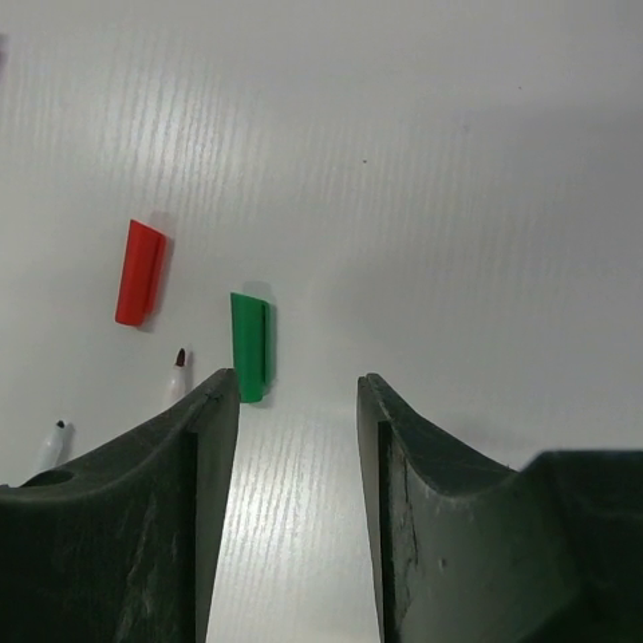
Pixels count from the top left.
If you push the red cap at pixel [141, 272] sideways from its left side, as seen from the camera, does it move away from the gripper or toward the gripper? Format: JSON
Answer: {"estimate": "toward the gripper"}
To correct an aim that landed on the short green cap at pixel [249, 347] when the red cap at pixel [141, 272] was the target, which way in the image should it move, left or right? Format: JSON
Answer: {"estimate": "left"}
